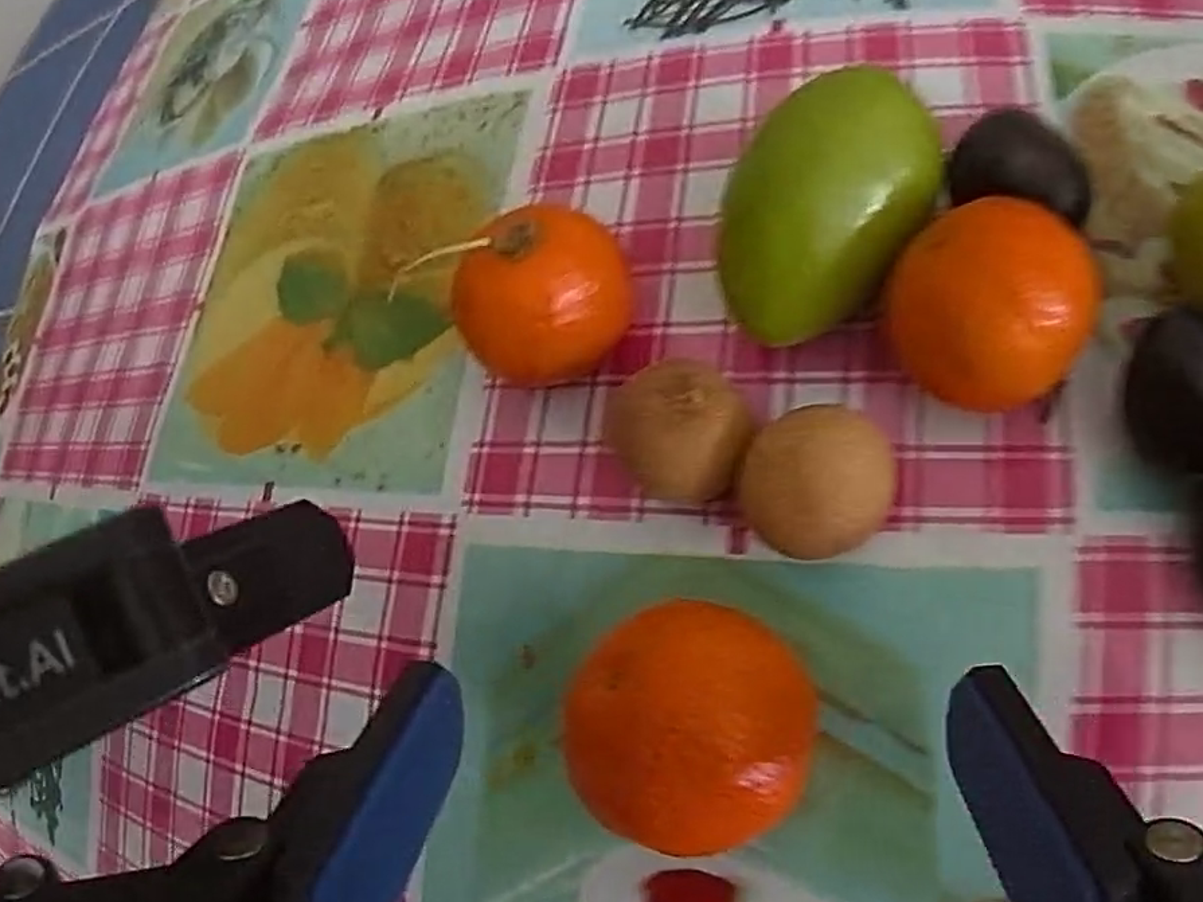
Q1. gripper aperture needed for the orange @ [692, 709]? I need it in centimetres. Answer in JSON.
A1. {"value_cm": 3.8}

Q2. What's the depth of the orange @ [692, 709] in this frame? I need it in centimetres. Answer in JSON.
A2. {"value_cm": 11.5}

